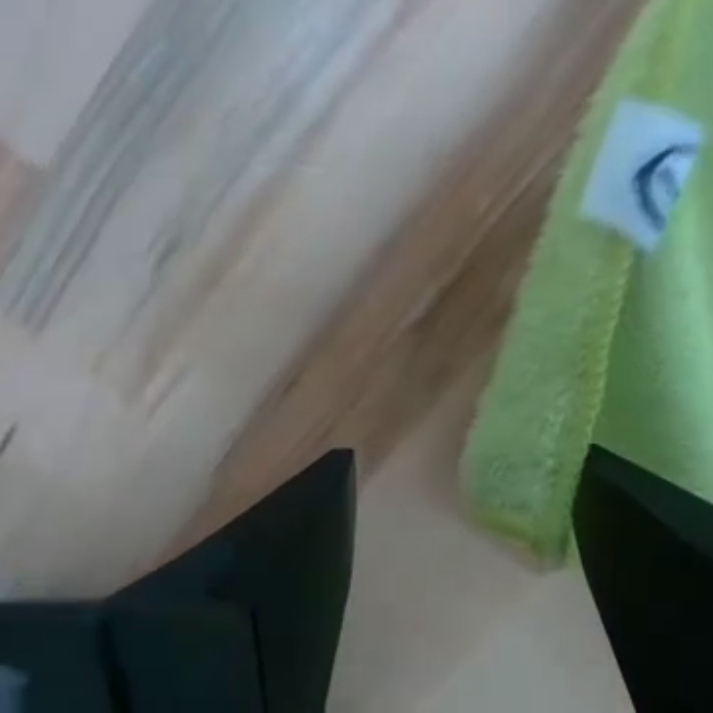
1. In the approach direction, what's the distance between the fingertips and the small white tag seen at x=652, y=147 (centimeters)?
~1.3cm
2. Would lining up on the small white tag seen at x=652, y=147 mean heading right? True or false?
true
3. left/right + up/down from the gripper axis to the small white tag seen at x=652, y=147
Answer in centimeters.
right by 3.1cm, then up by 5.3cm
